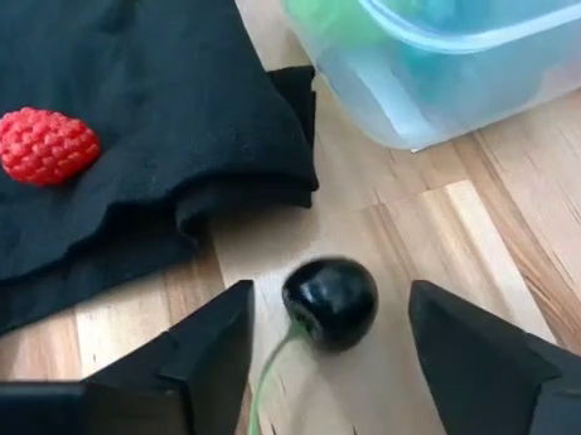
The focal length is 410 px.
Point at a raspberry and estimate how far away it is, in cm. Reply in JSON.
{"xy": [46, 144], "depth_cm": 11.9}
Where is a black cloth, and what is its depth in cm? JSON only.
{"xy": [168, 114], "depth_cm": 12.1}
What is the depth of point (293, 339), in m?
0.118
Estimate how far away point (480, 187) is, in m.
0.138
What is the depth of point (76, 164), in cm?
12.3
